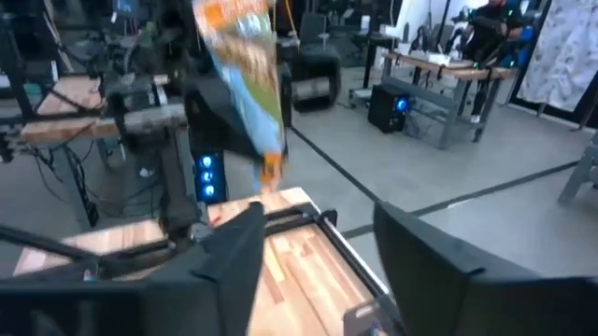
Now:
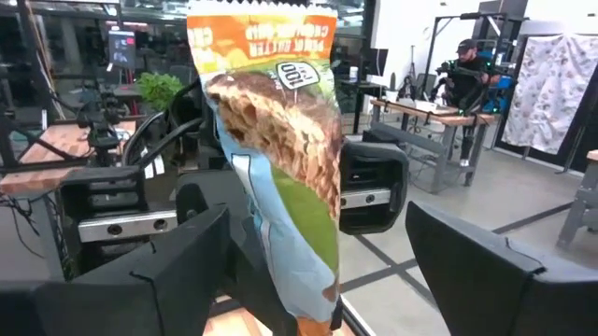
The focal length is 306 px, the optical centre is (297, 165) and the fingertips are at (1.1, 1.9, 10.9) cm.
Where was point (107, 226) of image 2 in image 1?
[142, 122]
